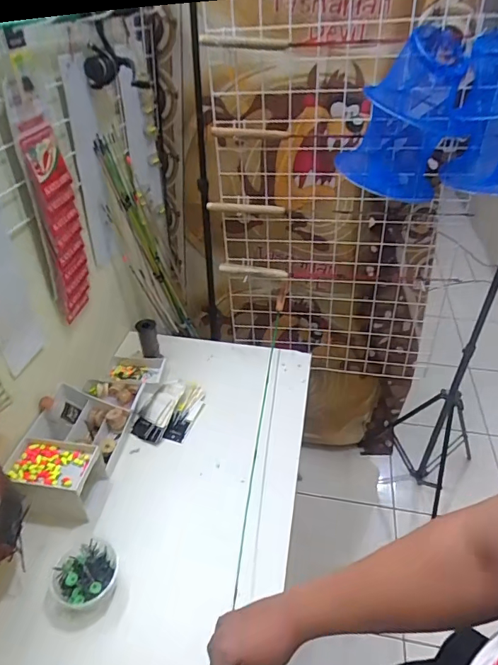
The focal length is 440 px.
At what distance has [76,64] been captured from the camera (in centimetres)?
79.0

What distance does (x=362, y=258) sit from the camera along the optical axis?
119.4 centimetres

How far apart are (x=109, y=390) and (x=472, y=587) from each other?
30.68 inches

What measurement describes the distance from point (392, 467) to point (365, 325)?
63.7 centimetres

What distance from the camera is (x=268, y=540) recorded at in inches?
30.96

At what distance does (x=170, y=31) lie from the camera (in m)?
1.049

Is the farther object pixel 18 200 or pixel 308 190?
pixel 308 190

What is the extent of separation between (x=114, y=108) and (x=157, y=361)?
568mm

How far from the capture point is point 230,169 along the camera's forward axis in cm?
112.7

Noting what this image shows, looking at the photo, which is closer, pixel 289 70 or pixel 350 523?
pixel 289 70

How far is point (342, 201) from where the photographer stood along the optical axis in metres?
1.067

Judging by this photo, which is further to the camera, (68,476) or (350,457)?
(350,457)

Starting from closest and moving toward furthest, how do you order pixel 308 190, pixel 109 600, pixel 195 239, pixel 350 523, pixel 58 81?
pixel 109 600, pixel 58 81, pixel 308 190, pixel 195 239, pixel 350 523

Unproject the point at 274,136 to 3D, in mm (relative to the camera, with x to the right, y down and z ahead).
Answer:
(56, -427, 955)

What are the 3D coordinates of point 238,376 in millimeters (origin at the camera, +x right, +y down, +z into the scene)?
(-25, 106, 1052)

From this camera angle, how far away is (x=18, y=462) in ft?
2.511

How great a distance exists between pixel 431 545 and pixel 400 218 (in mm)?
834

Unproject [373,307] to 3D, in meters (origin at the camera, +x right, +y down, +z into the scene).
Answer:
(0.349, -0.069, 1.234)

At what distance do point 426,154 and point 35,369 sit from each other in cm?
92.2

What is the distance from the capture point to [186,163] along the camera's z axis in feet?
3.958

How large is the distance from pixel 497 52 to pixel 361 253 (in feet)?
1.656

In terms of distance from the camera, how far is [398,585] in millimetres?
435

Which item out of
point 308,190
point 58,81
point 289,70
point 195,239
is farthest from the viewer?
point 195,239
